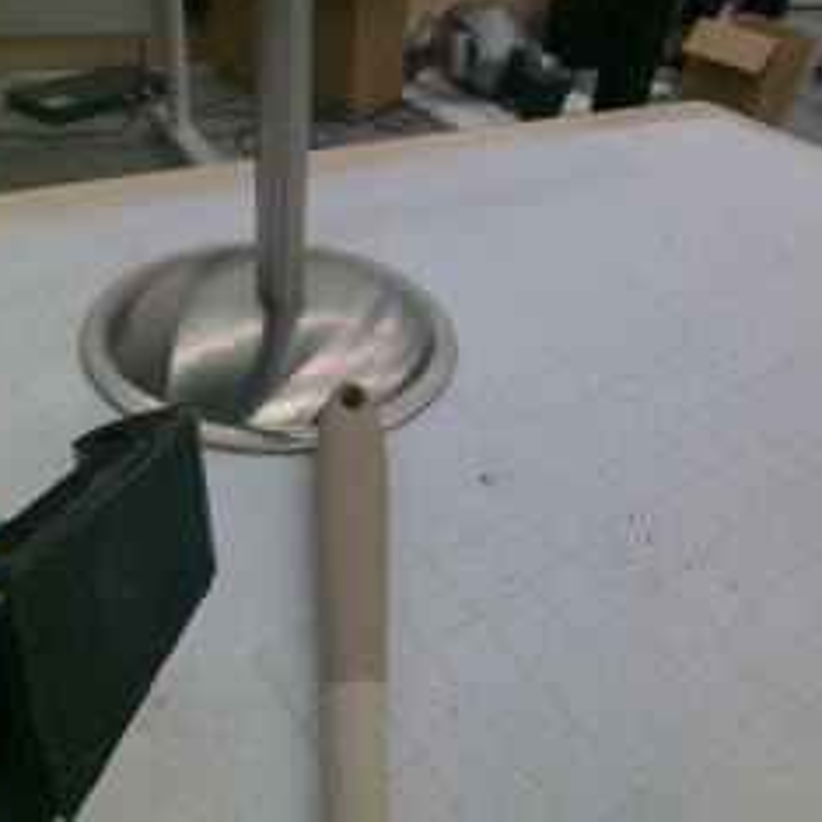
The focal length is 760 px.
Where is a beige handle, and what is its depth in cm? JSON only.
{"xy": [351, 431], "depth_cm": 25.3}
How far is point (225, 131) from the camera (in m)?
2.08
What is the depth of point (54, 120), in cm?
193.6
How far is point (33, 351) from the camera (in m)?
0.29
